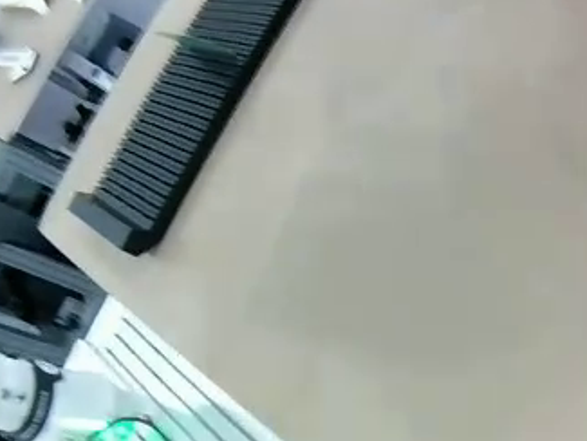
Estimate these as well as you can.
- point (519, 295) depth from viewpoint: 496 mm
- real distance point (102, 232) to point (149, 165): 108 mm
- camera proximity point (42, 84) vs point (105, 338): Point (105, 338)
- depth of point (102, 232): 815 mm
- range to point (259, 118): 780 mm
- point (42, 84) / point (204, 243) distance: 1187 mm
- point (204, 243) observed depth: 751 mm
- point (105, 338) ↔ point (519, 295) distance: 768 mm
